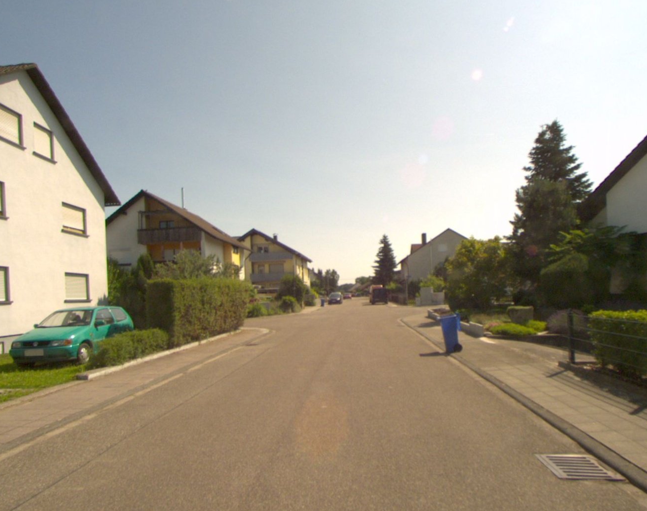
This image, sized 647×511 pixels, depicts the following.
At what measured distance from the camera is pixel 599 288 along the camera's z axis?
15.1m

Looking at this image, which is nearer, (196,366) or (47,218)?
(196,366)

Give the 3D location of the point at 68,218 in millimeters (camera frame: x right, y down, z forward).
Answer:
(-10489, -1419, 19183)

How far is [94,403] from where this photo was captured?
7.54 metres

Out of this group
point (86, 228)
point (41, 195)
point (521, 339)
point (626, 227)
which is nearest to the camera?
point (521, 339)

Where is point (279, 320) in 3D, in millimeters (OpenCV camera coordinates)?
(-2751, 4264, 28474)

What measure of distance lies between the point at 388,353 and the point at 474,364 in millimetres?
2852

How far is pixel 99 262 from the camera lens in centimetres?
2099

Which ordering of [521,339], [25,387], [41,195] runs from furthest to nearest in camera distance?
[41,195]
[521,339]
[25,387]

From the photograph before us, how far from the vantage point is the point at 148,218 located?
40409 millimetres

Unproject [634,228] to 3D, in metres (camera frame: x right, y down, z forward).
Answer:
(12.73, -1.05, 18.22)

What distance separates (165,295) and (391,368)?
22.5 feet

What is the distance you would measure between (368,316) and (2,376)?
2042cm

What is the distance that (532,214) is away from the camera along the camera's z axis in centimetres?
1963

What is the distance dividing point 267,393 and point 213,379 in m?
2.14

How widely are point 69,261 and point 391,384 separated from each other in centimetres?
1602

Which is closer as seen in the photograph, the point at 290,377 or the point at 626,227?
the point at 290,377

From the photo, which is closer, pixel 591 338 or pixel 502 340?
pixel 591 338

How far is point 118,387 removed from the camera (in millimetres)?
8658

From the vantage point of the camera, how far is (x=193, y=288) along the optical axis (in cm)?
1410

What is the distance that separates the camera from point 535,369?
326 inches

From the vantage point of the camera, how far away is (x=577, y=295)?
50.5 feet

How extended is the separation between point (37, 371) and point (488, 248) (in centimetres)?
1730
